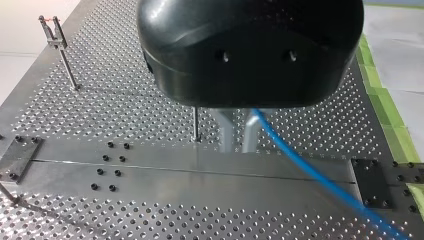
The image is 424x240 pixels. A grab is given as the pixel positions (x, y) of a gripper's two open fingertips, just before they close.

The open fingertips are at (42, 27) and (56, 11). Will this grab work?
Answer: No

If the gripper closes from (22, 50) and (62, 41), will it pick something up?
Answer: No

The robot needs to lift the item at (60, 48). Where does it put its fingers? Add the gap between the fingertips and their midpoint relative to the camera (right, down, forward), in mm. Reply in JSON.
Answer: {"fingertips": [[43, 39], [61, 23]], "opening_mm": 59, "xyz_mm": [-306, -185, 573]}

